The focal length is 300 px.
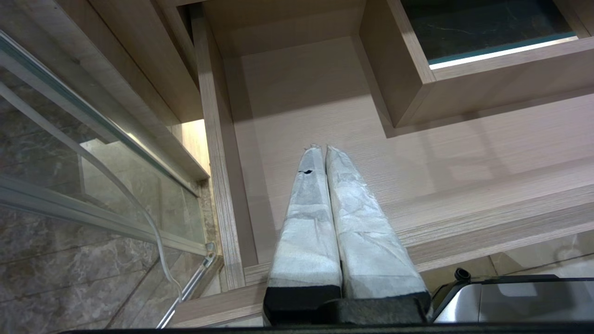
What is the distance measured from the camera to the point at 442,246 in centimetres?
26.7

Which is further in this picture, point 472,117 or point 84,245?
point 84,245

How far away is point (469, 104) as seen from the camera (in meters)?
0.458

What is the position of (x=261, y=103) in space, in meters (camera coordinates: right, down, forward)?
(-0.059, -0.109, 0.489)

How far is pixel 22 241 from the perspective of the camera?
643mm

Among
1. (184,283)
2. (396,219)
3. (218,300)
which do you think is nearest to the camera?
(218,300)

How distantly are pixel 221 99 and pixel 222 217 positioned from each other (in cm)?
16.9

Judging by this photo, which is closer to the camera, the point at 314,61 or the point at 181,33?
the point at 181,33

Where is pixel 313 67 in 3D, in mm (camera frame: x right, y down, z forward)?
(28, -176, 514)

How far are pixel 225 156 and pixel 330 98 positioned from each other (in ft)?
0.765

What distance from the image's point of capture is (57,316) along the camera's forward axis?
0.586 m

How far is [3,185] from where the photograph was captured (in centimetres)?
20.1

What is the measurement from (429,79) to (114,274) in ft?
2.212

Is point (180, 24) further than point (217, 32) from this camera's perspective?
No

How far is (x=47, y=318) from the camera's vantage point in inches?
23.06

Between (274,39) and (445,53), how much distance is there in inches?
12.92

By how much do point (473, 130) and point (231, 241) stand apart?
418mm

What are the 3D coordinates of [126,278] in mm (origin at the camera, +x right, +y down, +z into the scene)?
(-349, 219, 612)

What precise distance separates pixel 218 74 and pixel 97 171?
0.197m

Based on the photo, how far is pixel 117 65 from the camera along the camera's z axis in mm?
336

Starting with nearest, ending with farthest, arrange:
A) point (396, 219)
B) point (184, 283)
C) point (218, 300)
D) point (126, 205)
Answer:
point (218, 300) < point (126, 205) < point (396, 219) < point (184, 283)

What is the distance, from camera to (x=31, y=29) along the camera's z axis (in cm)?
25.5

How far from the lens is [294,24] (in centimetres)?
48.2
